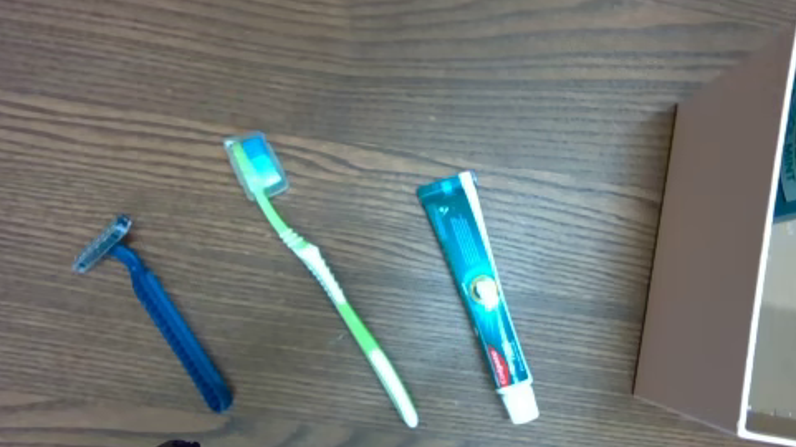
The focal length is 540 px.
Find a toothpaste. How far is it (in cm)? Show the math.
Location: (449, 196)
Edges: (444, 180), (525, 422)
Apparent span = sqrt((525 - 444)^2 + (422 - 180)^2) = 255 px
Actual span: about 14.3 cm
Depth = focal length * actual span / apparent span = 540 * 14.3 / 255 = 30.3 cm
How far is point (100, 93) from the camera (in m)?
0.295
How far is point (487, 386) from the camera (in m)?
0.314
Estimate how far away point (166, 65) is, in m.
0.300
